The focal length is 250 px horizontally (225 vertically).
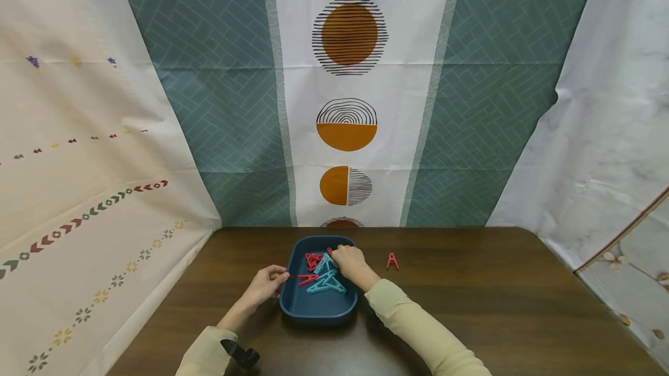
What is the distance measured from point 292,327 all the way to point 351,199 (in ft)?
1.256

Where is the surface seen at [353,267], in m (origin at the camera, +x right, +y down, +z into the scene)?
(0.032, 0.186, 0.521)

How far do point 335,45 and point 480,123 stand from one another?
0.390 meters

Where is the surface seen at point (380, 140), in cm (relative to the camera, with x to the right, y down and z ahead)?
(10.7, -13.4, 62.0)

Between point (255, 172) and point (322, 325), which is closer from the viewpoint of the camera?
point (322, 325)

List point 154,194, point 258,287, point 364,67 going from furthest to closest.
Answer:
1. point 154,194
2. point 364,67
3. point 258,287

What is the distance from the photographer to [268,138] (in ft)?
1.972

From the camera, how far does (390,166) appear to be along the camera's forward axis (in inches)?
25.89

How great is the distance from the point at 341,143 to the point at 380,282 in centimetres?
37.5

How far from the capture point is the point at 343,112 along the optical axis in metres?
0.601

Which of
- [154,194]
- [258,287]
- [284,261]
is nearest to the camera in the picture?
[258,287]

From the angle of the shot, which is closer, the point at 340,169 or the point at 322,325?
the point at 322,325

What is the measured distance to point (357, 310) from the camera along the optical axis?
1.818 feet

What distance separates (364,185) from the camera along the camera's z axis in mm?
698

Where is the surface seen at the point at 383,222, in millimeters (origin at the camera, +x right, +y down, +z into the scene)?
(146, 118, 779)

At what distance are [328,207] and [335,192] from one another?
0.225 ft

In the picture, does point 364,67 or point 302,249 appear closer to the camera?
point 364,67

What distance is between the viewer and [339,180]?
690mm

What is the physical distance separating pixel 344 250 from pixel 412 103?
0.408m

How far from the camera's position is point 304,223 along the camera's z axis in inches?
31.67

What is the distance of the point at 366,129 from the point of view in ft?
1.999

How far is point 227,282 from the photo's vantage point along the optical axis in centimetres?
64.9

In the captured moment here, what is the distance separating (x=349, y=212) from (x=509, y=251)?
0.451m
